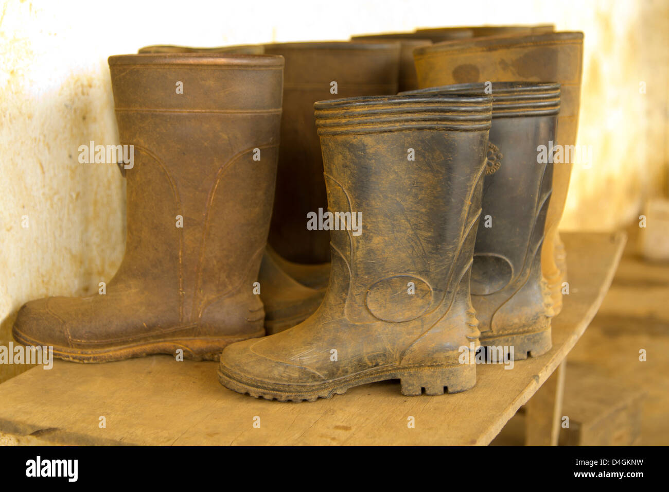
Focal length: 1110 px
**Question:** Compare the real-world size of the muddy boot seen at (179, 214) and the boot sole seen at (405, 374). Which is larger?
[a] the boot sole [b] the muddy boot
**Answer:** b

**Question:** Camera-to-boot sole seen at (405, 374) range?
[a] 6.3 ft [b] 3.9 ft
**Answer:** b

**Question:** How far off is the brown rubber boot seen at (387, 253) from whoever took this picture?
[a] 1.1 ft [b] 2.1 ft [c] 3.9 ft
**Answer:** c

